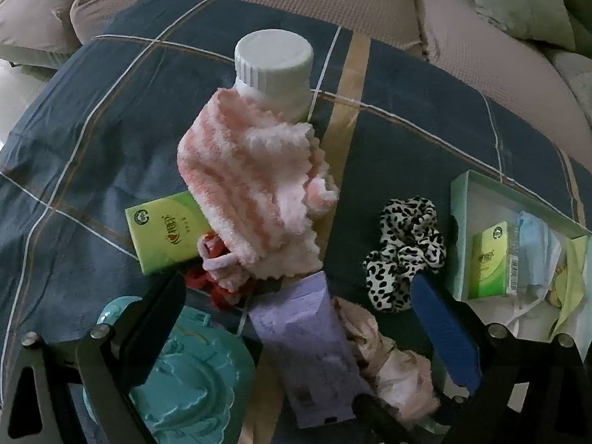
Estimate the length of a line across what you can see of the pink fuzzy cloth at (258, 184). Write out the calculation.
Actual span: about 13.2 cm
Edge pixels: (235, 90), (282, 276)
Apparent span = sqrt((282 - 235)^2 + (276 - 90)^2) = 192 px
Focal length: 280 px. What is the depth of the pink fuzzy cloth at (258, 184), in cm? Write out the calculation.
Distance from the camera = focal length * actual span / apparent span = 280 * 13.2 / 192 = 19.2 cm
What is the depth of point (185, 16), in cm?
29.7
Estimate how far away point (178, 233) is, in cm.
17.5
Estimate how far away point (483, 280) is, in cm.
19.2
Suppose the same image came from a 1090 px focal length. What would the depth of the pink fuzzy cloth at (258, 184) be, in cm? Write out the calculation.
Distance from the camera = focal length * actual span / apparent span = 1090 * 13.2 / 192 = 74.9 cm
